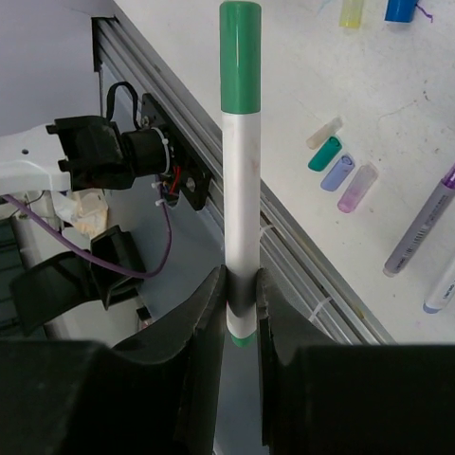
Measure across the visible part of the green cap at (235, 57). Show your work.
True size ≈ 1.2 cm
Edges: (220, 57), (260, 57)
Apparent size = 260 − 220 = 40 px
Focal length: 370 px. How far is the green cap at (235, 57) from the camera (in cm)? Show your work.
Distance = focal length × true size ÷ apparent size = 370 × 1.2 ÷ 40 = 11.1 cm
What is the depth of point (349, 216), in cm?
29.5
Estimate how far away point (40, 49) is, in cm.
62.4
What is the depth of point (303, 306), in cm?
38.1
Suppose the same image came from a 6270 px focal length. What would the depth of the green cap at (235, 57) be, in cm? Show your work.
Distance = focal length × true size ÷ apparent size = 6270 × 1.2 ÷ 40 = 188.1 cm
